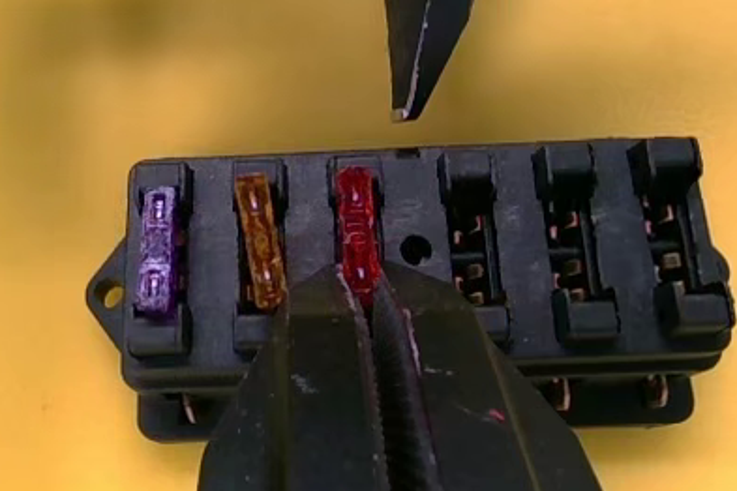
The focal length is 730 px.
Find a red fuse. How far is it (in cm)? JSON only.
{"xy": [355, 180], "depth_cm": 11.3}
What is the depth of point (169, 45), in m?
0.15
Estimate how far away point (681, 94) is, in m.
0.15
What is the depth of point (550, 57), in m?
0.15
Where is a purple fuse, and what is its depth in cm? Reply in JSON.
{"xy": [154, 302], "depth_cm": 10.6}
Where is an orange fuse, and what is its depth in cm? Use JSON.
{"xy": [254, 205], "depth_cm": 11.0}
